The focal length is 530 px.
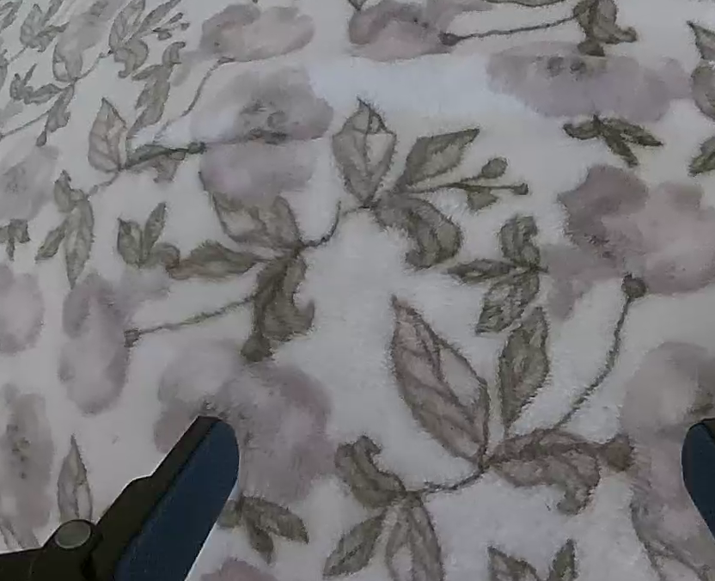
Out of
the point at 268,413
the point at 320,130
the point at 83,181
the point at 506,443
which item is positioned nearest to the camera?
the point at 506,443

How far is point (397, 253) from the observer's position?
7.53 inches

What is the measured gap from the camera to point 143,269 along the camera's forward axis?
223 mm

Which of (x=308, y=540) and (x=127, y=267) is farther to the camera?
(x=127, y=267)

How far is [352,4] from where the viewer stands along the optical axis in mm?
237

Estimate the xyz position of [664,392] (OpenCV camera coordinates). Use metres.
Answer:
(0.100, 0.035, 0.152)

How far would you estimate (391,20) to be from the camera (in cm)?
22.7

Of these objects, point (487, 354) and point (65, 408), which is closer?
point (487, 354)

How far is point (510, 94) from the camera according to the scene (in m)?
0.188

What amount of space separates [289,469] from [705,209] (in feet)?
0.591

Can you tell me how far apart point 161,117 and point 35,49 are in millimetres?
197

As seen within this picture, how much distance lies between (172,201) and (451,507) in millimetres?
172

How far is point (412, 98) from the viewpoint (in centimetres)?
20.0

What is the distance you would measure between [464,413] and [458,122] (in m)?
0.109

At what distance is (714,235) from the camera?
16.0 cm

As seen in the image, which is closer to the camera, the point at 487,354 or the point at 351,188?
the point at 487,354

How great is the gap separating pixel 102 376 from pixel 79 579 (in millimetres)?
169

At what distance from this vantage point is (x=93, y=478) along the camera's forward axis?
0.664 ft

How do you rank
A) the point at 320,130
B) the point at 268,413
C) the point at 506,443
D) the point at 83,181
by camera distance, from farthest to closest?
the point at 83,181, the point at 320,130, the point at 268,413, the point at 506,443

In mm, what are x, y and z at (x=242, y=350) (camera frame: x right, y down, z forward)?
(-44, 23, 198)

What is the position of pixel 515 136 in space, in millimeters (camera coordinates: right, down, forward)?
(59, -59, 190)

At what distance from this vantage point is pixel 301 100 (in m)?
0.217

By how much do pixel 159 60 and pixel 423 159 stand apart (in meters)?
0.174
